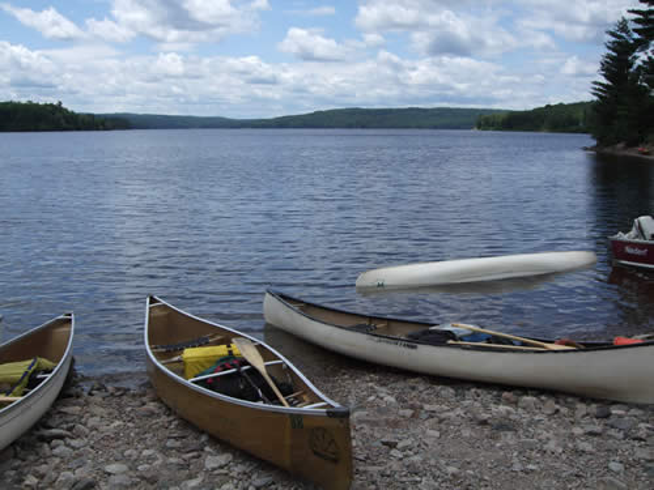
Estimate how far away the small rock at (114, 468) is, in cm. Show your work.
Endpoints: (103, 470), (127, 467)
Actual size ≈ 30.1 cm
Apparent size = √((127 - 103)² + (470 - 467)²) = 24 px
Focal length ≈ 630 px
Distance from the camera = focal length · actual size / apparent size = 630 · 30.1 / 24 = 790.1 cm
